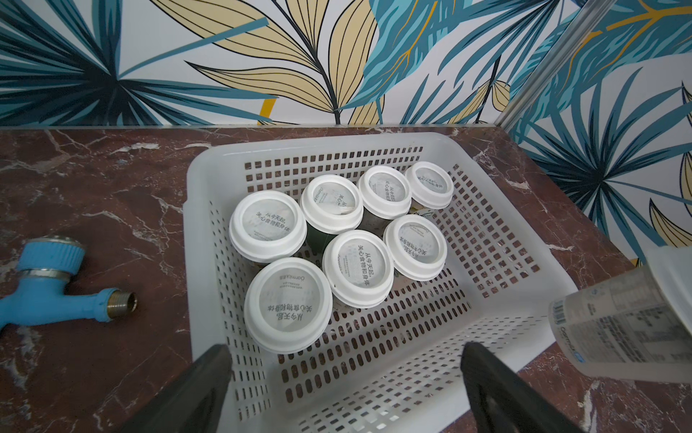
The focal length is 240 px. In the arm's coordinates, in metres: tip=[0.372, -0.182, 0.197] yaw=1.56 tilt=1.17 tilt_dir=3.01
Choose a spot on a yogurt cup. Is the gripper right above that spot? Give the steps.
Yogurt cup: pixel (289, 293)
Going straight down, the gripper lands at: (294, 396)
Offset right in the picture ≈ -0.021 m
Offset up in the picture ≈ 0.062 m
Picture right, in the arm's axes = (cos(yaw), sin(yaw)) = (cos(1.56), sin(1.56)) = (0.011, 1.000)
Picture up, in the arm's axes = (-sin(yaw), cos(yaw)) = (-1.000, 0.011)
Move = offset right × picture right + offset up × picture up = -0.021 × (0.011, 1.000) + 0.062 × (-1.000, 0.011) = (-0.062, -0.020) m
Target = tip + move = (0.372, -0.182) + (-0.062, -0.020) = (0.310, -0.202) m
Distance to move = √((-0.062)² + (-0.020)²) = 0.065 m
Lined up (within 0.02 m)? 0.065 ≥ 0.02, so no
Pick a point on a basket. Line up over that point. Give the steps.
Basket: pixel (376, 377)
Going straight down, the gripper lands at: (294, 396)
Offset right in the picture ≈ 0.080 m
Offset up in the picture ≈ 0.016 m
Picture right, in the arm's axes = (cos(yaw), sin(yaw)) = (cos(1.56), sin(1.56)) = (0.011, 1.000)
Picture up, in the arm's axes = (-sin(yaw), cos(yaw)) = (-1.000, 0.011)
Move = offset right × picture right + offset up × picture up = 0.080 × (0.011, 1.000) + 0.016 × (-1.000, 0.011) = (-0.015, 0.080) m
Target = tip + move = (0.372, -0.182) + (-0.015, 0.080) = (0.357, -0.102) m
Distance to move = √((-0.015)² + 0.080²) = 0.081 m
Lined up before moving (within 0.02 m)? 0.081 ≥ 0.02, so no
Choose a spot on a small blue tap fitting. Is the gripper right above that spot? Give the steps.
Small blue tap fitting: pixel (61, 262)
Going straight down, the gripper lands at: (294, 396)
Offset right in the picture ≈ -0.225 m
Offset up in the picture ≈ 0.088 m
Picture right, in the arm's axes = (cos(yaw), sin(yaw)) = (cos(1.56), sin(1.56)) = (0.011, 1.000)
Picture up, in the arm's axes = (-sin(yaw), cos(yaw)) = (-1.000, 0.011)
Move = offset right × picture right + offset up × picture up = -0.225 × (0.011, 1.000) + 0.088 × (-1.000, 0.011) = (-0.090, -0.224) m
Target = tip + move = (0.372, -0.182) + (-0.090, -0.224) = (0.282, -0.406) m
Distance to move = √((-0.090)² + (-0.224)²) = 0.241 m
Lined up (within 0.02 m)? 0.241 ≥ 0.02, so no
